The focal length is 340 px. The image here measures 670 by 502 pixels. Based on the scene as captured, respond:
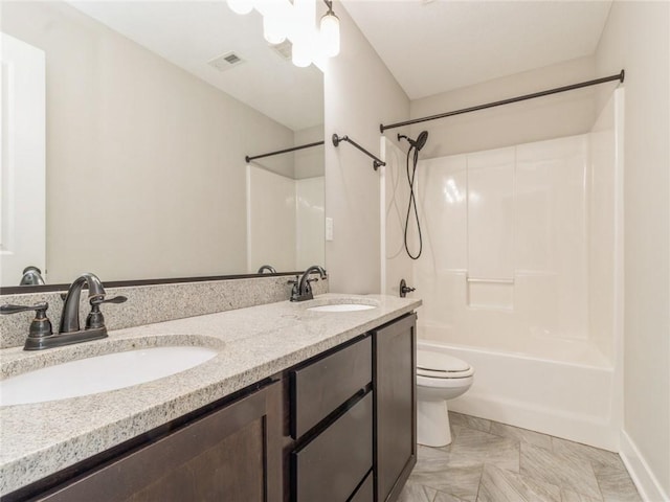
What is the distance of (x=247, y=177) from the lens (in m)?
1.35

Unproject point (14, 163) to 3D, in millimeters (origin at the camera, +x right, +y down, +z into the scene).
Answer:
(-693, -189, 726)

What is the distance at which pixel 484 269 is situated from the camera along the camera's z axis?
109 inches

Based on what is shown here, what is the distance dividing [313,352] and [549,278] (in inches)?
95.5

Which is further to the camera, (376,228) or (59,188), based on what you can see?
(376,228)

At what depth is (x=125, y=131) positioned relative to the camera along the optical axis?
928 mm

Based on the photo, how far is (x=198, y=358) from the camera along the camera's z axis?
0.80 m

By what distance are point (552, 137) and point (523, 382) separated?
5.97ft

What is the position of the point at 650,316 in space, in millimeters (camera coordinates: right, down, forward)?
(1336, 277, 1423)

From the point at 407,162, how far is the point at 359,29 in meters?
1.08

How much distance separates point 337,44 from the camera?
62.4 inches

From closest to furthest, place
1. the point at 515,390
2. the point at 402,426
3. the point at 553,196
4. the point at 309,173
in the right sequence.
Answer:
the point at 402,426 < the point at 309,173 < the point at 515,390 < the point at 553,196

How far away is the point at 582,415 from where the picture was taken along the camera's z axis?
74.2 inches

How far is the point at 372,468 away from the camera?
1.08 m

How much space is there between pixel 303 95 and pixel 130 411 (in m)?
1.56

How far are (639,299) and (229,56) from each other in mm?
2047

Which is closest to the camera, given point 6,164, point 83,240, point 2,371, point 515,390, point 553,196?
point 2,371

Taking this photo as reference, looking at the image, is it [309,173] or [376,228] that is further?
[376,228]

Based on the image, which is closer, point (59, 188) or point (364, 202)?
point (59, 188)

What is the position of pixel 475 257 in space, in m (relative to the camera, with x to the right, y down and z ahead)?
(1.17, 0.06, 2.79)

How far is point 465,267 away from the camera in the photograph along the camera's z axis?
111 inches

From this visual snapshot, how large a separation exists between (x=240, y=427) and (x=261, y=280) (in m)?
0.86

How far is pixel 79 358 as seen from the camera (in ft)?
2.30
